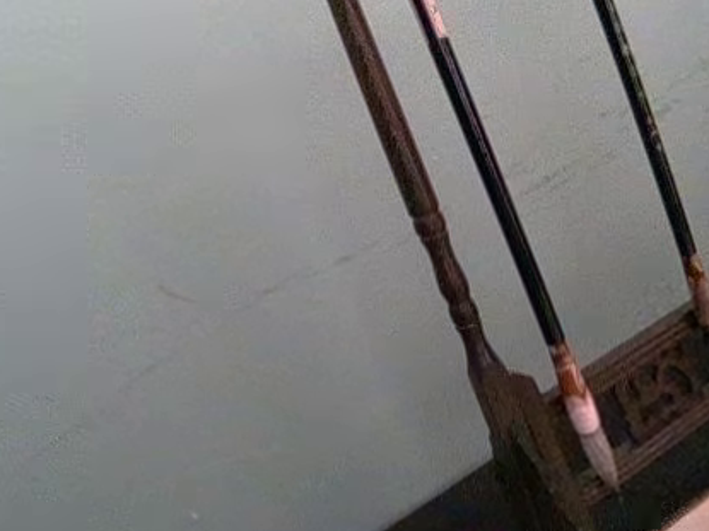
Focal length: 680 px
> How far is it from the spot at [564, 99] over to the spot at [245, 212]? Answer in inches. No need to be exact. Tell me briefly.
The spot at [564, 99] and the spot at [245, 212] are 9 in apart.
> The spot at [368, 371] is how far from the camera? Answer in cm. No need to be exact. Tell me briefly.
In camera coordinates, the spot at [368, 371] has a depth of 44 cm.
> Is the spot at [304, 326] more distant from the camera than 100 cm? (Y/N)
N.
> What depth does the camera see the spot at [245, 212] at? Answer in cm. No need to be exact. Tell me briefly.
The spot at [245, 212] has a depth from the camera of 40 cm.
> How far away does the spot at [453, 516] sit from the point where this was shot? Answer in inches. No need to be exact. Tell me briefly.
The distance from the camera to the spot at [453, 516] is 13 in.
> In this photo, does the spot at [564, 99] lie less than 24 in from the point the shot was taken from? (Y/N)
Y.
